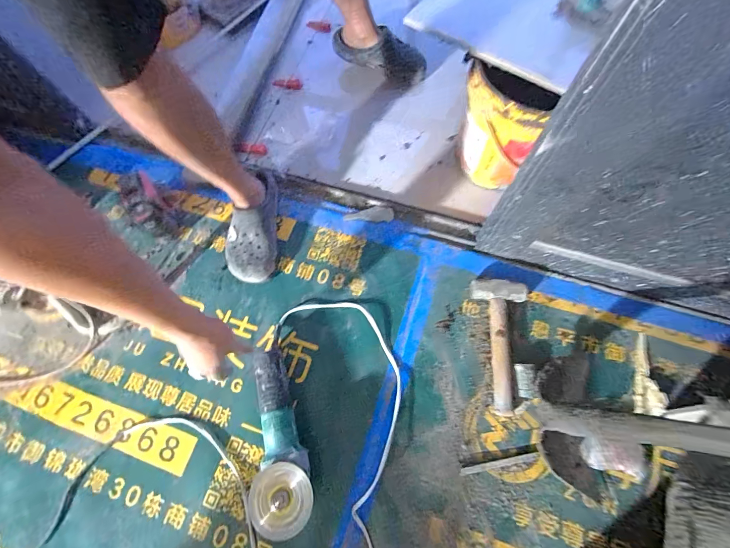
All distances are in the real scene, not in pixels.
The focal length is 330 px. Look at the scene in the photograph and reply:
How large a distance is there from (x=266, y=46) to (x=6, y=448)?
1159 mm

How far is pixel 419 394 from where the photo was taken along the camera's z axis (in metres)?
0.615

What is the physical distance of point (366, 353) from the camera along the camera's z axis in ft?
2.154

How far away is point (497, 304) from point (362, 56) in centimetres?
73.5

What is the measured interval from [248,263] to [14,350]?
50.8 cm

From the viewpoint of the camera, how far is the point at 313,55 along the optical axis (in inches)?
41.41

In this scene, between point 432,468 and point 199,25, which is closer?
point 432,468

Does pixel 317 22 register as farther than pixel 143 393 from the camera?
Yes

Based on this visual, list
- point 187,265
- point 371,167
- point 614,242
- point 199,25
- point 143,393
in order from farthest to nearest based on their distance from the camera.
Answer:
point 199,25, point 371,167, point 187,265, point 143,393, point 614,242

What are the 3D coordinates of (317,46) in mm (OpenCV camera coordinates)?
(-151, -723, 1046)

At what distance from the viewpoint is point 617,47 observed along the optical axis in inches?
11.80

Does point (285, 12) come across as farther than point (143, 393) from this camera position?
Yes

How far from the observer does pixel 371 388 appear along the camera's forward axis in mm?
637

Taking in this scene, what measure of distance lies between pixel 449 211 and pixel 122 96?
623 mm

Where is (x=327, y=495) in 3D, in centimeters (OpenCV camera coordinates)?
(-6.4, 38.3, 57.0)

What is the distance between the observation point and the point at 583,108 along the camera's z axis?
1.194 feet

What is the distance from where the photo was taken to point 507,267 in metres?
0.697

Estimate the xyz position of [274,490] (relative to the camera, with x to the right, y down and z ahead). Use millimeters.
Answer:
(-138, 329, 501)

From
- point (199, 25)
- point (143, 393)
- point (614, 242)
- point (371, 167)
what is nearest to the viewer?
point (614, 242)

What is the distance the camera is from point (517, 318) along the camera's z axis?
26.53 inches

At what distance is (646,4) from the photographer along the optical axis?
0.874ft

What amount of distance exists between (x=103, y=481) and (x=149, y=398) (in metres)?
0.148

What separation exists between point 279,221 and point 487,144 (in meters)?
0.480
